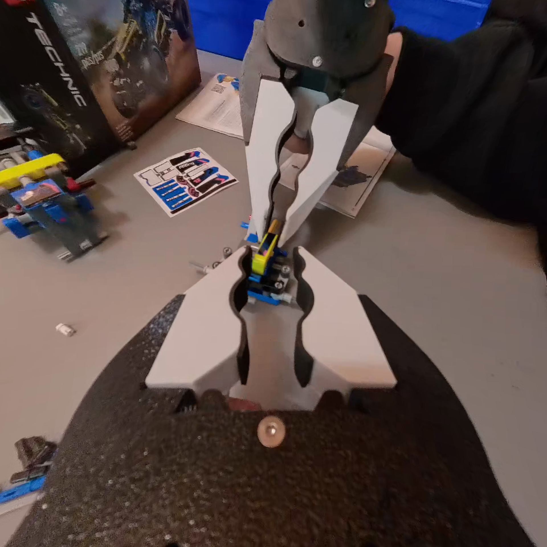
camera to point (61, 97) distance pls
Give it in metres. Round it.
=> ~0.20 m
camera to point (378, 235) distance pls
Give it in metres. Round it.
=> ~0.23 m
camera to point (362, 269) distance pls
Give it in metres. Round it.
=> ~0.21 m
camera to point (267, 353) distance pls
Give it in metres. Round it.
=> ~0.17 m
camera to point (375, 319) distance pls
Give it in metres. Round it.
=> ~0.08 m
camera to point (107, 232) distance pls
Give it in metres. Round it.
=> ~0.21 m
